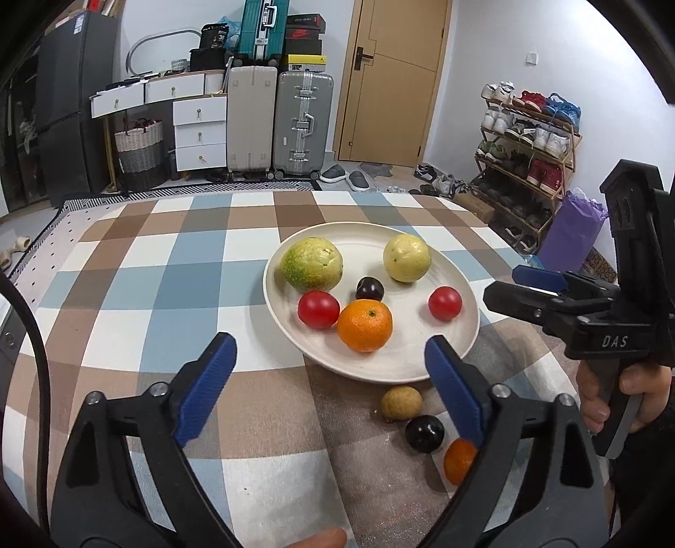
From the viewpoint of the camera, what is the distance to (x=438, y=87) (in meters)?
1.863

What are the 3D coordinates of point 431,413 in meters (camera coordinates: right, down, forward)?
(0.074, 0.109, 0.156)

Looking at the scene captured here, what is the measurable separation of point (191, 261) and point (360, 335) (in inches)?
7.62

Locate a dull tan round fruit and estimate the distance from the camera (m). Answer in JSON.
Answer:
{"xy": [402, 403], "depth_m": 0.140}

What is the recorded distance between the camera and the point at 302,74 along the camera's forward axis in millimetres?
1248

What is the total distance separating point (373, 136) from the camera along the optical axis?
2.108 metres

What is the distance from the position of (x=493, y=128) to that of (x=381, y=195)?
4.565 feet

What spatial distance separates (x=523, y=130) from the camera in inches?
40.74

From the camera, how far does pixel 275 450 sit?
12.6 cm

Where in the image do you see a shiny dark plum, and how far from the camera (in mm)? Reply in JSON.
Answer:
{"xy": [424, 433], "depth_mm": 125}

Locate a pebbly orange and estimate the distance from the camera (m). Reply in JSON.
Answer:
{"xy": [365, 325], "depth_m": 0.174}

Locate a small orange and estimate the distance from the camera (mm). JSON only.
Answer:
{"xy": [459, 460], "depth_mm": 105}

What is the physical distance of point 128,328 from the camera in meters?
0.171

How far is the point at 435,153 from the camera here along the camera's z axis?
221.6 cm

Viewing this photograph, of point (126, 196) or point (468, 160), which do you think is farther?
point (468, 160)

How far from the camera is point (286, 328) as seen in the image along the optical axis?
187 millimetres

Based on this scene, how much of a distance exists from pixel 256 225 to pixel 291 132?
1.384 meters

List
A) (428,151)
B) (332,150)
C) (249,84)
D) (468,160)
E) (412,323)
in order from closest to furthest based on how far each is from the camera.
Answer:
(412,323)
(249,84)
(468,160)
(332,150)
(428,151)

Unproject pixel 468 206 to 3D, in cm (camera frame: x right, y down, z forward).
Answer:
(83.0, -34.2, 137.5)

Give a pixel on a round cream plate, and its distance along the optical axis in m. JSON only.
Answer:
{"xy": [460, 333], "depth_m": 0.203}

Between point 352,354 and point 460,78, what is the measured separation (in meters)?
2.525

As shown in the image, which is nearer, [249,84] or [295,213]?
[295,213]
